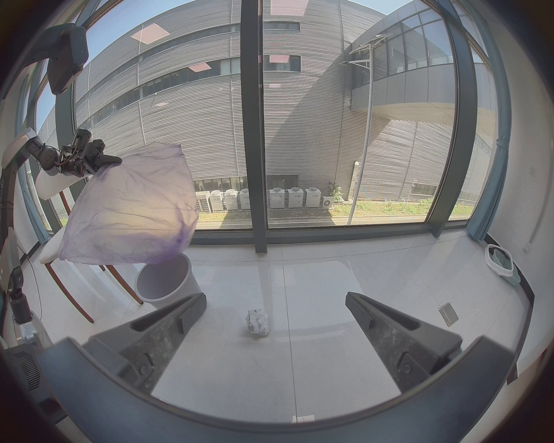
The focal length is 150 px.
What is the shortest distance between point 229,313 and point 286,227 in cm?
58.8

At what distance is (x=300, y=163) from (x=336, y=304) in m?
0.692

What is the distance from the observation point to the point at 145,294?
399 mm

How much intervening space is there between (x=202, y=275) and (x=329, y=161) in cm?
88.7

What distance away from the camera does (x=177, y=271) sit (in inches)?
21.28

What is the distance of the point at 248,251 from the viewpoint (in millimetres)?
850

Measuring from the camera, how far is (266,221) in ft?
2.894

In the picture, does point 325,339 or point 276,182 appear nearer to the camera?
point 325,339

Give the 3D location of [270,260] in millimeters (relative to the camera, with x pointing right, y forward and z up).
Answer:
(-31, 788, -206)

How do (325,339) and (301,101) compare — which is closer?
(325,339)

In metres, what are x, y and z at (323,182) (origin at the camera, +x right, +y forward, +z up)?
(0.265, 0.801, 0.218)

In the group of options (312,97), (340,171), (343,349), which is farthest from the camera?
(340,171)

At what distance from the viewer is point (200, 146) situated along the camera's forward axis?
67.1 cm

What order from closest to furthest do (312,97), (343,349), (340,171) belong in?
1. (343,349)
2. (312,97)
3. (340,171)

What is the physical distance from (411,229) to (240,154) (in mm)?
1304

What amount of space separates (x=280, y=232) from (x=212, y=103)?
0.787m

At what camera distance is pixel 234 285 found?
0.659 m

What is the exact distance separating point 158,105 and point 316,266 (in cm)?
119.0

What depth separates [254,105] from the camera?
18.25 inches

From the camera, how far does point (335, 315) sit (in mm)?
520

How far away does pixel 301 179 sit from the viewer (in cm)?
78.9

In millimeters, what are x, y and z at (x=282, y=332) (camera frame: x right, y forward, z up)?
(26, 480, -408)

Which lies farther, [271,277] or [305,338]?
[271,277]
